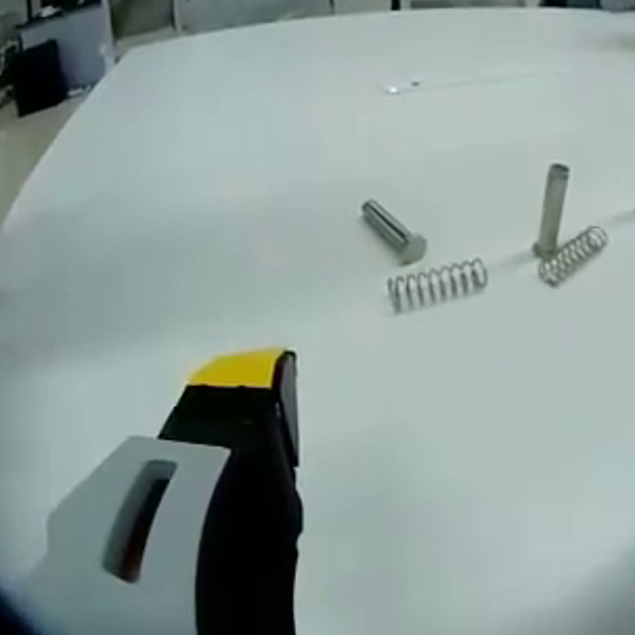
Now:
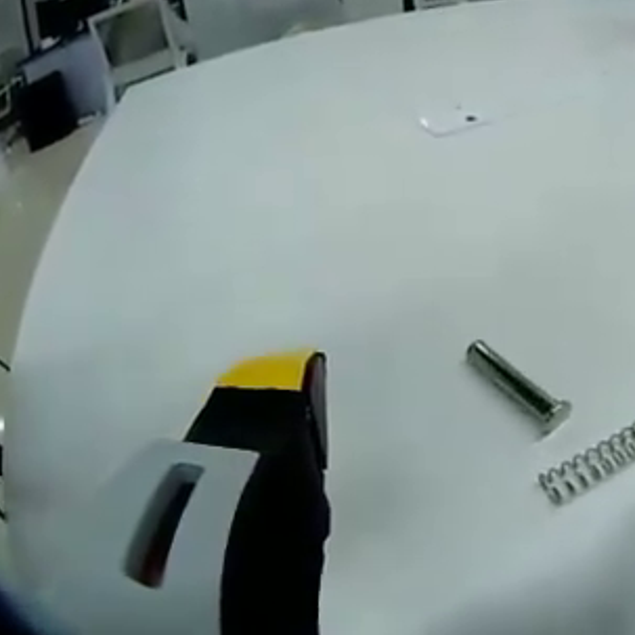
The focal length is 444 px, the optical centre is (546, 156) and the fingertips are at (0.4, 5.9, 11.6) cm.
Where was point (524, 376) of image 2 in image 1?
[396, 219]
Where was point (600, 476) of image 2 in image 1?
[435, 298]
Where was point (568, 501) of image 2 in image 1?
[408, 310]
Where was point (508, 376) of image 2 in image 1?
[383, 218]
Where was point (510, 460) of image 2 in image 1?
[373, 279]
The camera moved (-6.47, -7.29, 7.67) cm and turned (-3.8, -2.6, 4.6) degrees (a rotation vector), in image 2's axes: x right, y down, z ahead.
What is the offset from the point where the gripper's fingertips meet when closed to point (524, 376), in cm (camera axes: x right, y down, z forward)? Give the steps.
Match in image 1: (396, 219)
Lens distortion: too large to triangulate
Depth by eye ≈ 18.7 cm
Right of the camera ≈ -1.0 cm
Down from the camera ≈ 10.1 cm
From the fingertips = (right, down, depth) − fingertips = (-1.0, 10.1, 18.7) − (0.4, 5.9, 11.6) = (-1.4, 4.2, 7.1) cm
Between the fingers? no
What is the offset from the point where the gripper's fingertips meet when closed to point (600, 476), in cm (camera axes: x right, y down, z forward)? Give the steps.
Match in image 1: (435, 298)
Lens distortion: too large to triangulate
Depth by eye ≈ 15.2 cm
Right of the camera ≈ 2.3 cm
Down from the camera ≈ 13.6 cm
From the fingertips = (right, down, depth) − fingertips = (2.3, 13.6, 15.2) − (0.4, 5.9, 11.6) = (1.9, 7.7, 3.6) cm
Between the fingers? no
